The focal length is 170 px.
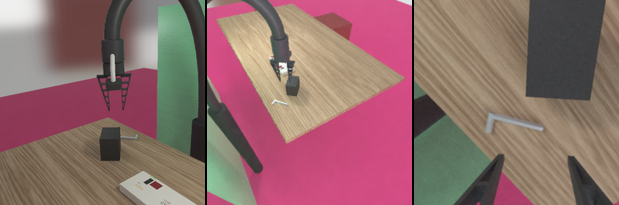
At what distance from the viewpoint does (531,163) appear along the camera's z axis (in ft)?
0.879

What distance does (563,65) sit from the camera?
139mm

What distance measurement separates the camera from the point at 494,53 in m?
0.219

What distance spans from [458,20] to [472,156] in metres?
0.636

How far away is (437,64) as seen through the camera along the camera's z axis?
0.234m

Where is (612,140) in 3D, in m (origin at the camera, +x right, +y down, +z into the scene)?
(0.142, 0.055, 0.237)

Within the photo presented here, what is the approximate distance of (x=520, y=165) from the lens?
0.272 m

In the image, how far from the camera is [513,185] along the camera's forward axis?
141.5 centimetres

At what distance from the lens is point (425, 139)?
0.619 m

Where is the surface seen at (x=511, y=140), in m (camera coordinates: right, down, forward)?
(-0.007, 0.057, 0.259)

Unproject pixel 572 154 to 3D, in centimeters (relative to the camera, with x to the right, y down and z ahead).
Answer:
(8.6, 7.9, 25.3)

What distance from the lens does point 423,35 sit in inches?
8.82

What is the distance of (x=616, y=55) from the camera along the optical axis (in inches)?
7.79
